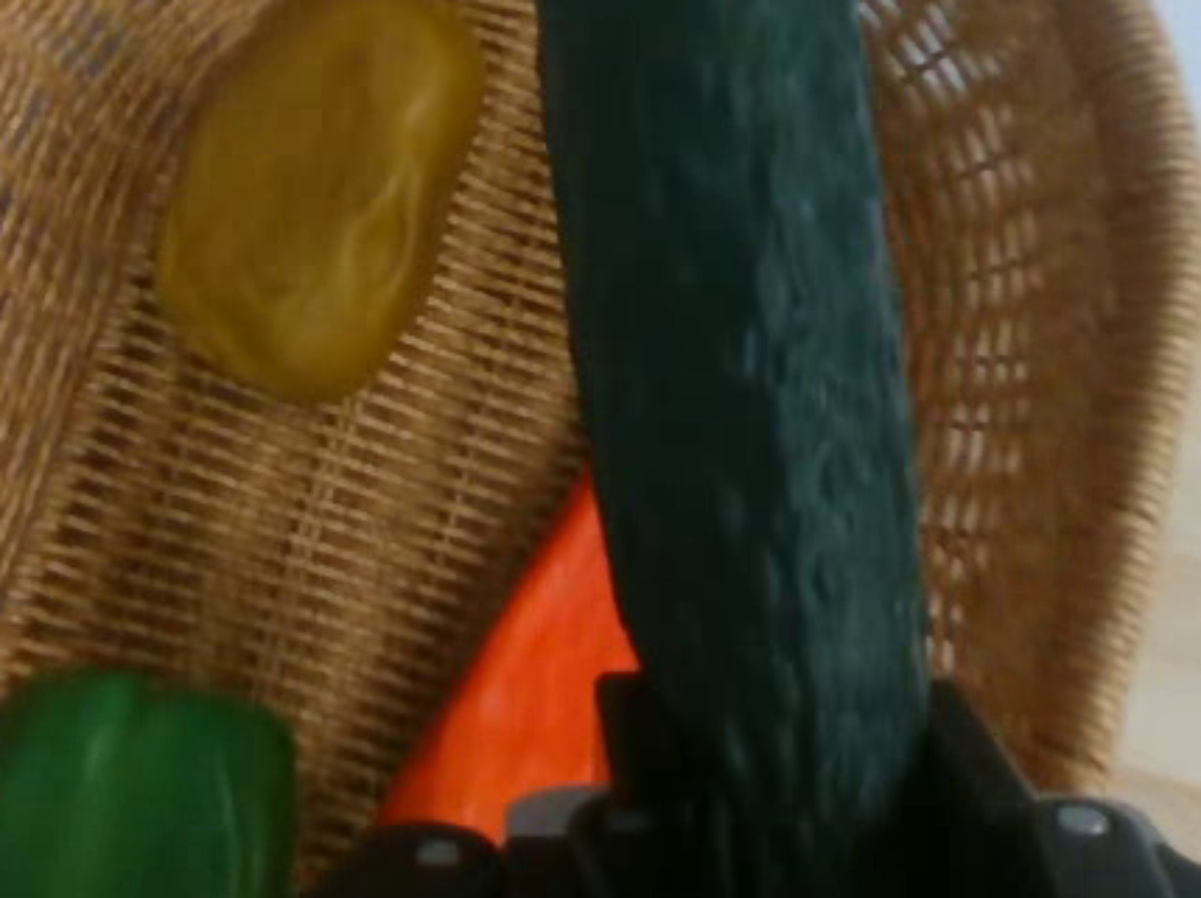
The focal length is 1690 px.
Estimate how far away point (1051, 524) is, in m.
0.323
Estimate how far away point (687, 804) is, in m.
0.143
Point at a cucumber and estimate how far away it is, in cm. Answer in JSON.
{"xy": [709, 130], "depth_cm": 13.9}
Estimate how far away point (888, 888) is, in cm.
15.1
